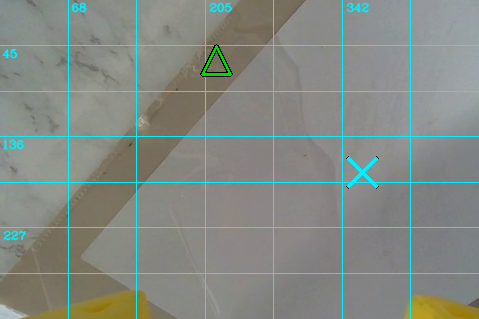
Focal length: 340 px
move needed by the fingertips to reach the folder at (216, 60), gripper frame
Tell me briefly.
The folder at (216, 60) is 3.0 cm to the left, 5.4 cm up and 10.3 cm forward.
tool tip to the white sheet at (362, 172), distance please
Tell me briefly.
12.4 cm.
